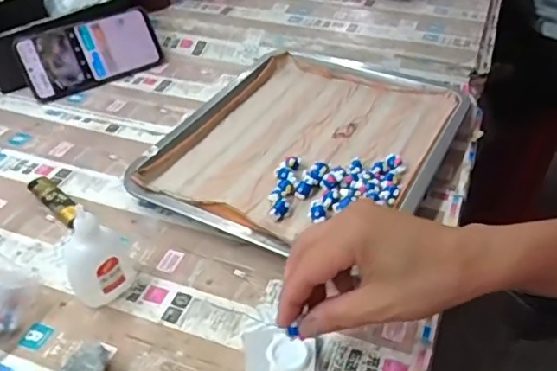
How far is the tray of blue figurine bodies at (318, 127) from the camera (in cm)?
58.1
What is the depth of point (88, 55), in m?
0.690
